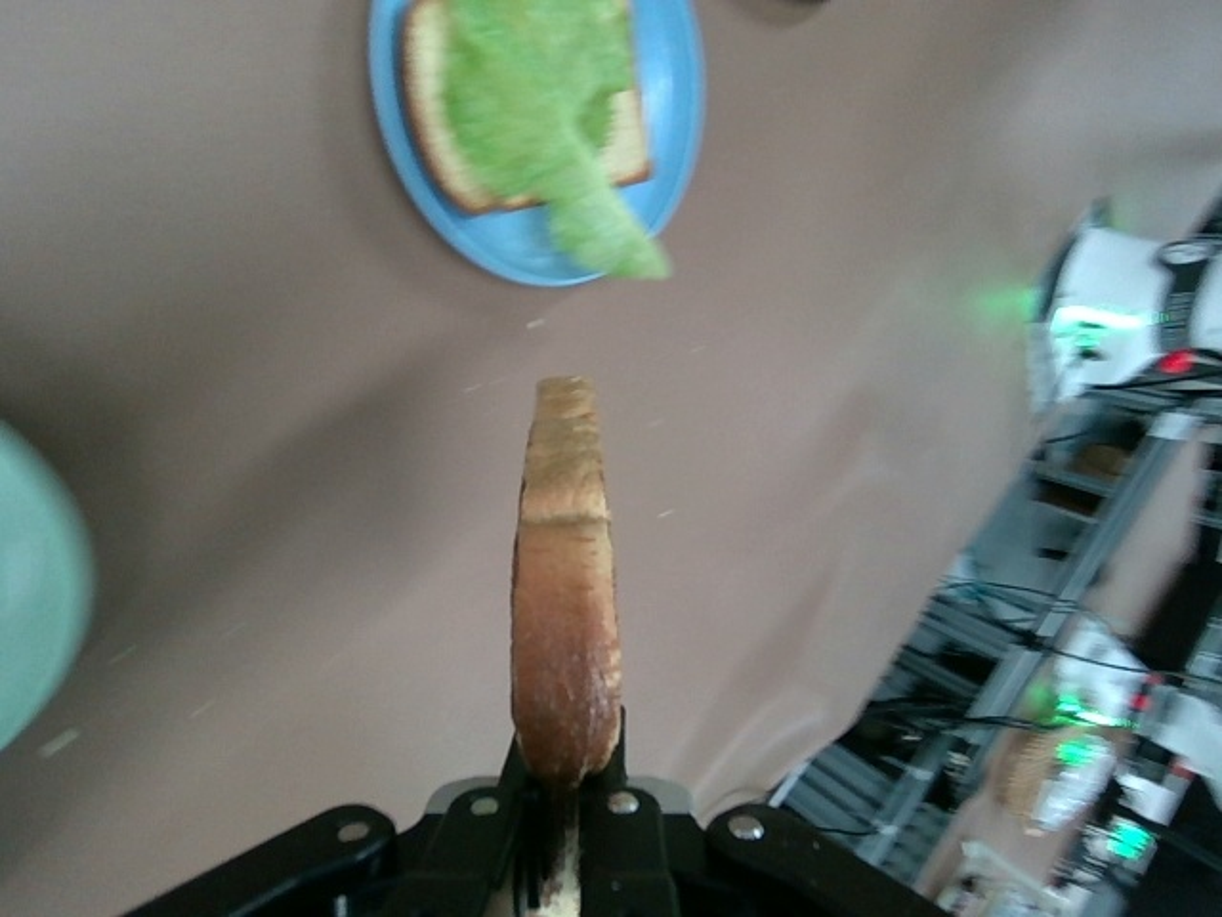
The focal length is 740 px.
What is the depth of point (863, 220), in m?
0.613
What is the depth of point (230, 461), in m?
0.357
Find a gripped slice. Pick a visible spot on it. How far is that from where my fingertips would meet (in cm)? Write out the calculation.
Where the fingertips would meet: pixel (570, 746), depth ≈ 16.4 cm
Gripped slice: pixel (566, 629), depth ≈ 12.6 cm
Ahead = object depth − fingertip depth = 12.6 − 16.4 = -3.8 cm
Right of the fingertips ≈ 0.2 cm
Down from the fingertips ≈ -3.4 cm
Total distance = √(ahead² + right² + down²) = √((-3.8)² + 0.2² + (-3.4)²) = 5.1 cm
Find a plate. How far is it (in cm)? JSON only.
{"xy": [506, 243], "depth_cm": 40.4}
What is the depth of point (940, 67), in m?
0.618
